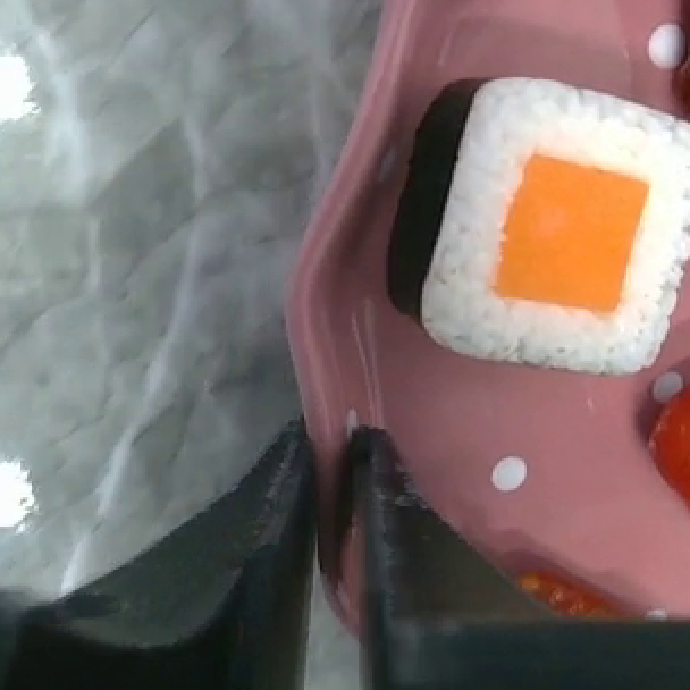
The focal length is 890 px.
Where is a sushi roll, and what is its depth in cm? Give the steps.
Location: (550, 207)
Edge pixels: (401, 192), (686, 261)
Span in the image = sqrt((686 - 401)**2 + (261 - 192)**2) = 293 px
Actual span ~ 4.4 cm
Distance = focal length * actual span / span in the image = 890 * 4.4 / 293 = 13.4 cm
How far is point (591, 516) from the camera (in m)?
0.17
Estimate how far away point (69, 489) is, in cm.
15.2
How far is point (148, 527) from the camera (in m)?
0.16
